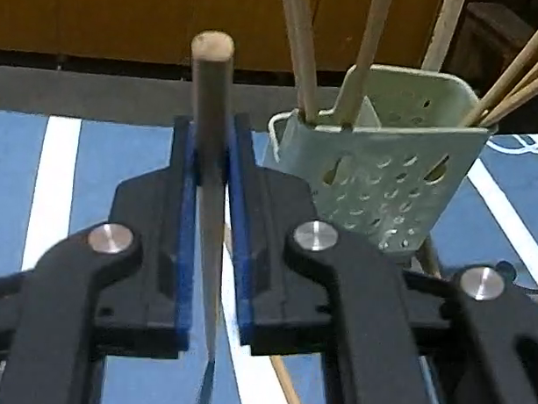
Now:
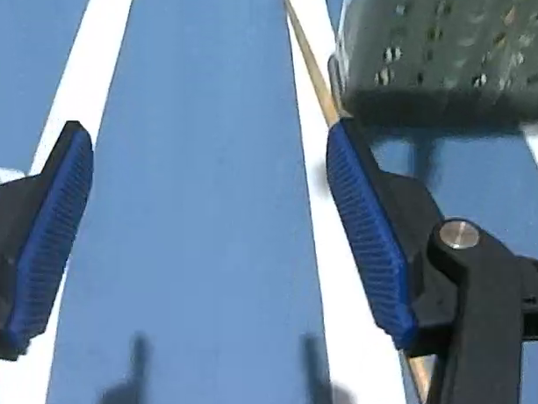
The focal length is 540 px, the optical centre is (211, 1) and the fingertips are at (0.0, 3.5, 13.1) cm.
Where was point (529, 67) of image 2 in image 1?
[402, 235]
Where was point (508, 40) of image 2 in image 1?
[383, 222]
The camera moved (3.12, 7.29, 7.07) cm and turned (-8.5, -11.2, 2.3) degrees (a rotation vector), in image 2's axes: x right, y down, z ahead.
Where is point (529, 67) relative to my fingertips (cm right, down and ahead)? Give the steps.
Same point in image 1: (402, 235)
Lens distortion: too large to triangulate
Depth ≈ 25.0 cm
Right of the camera ≈ 16.9 cm
Down from the camera ≈ 3.5 cm
From the fingertips = (right, down, depth) - fingertips = (16.9, 3.5, 25.0) - (0.0, 3.5, 13.1) = (16.9, 0.0, 11.9) cm
Between the fingers? no
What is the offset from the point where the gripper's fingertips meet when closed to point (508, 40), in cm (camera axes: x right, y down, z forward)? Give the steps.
Same point in image 1: (383, 222)
Lens distortion: too large to triangulate
Depth ≈ 24.0 cm
Right of the camera ≈ 14.8 cm
Down from the camera ≈ 2.0 cm
From the fingertips = (right, down, depth) - fingertips = (14.8, 2.0, 24.0) - (0.0, 3.5, 13.1) = (14.8, -1.5, 10.9) cm
Between the fingers? no
